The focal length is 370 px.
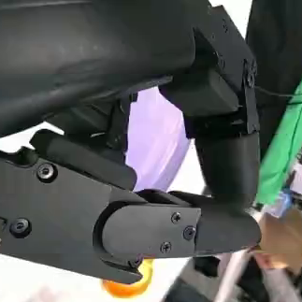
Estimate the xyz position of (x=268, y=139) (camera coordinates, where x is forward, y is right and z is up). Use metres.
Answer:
(0.897, 0.295, 0.029)

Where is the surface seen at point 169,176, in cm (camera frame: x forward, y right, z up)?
(46.5, 2.4, -3.2)

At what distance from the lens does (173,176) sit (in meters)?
0.468

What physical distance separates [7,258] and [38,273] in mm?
52

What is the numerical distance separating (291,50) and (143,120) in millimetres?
506

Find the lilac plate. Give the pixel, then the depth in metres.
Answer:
(160, 139), 0.440 metres

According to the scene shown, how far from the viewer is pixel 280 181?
39.68 inches

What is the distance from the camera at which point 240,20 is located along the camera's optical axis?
53.9 centimetres

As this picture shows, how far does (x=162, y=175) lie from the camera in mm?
462

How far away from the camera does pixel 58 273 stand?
14.36 inches

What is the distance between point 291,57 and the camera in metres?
0.766

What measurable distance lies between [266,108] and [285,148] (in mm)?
129

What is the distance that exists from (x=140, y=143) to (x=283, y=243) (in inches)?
45.67

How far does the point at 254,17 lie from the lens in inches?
29.89

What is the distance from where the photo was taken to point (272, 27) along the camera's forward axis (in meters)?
0.750
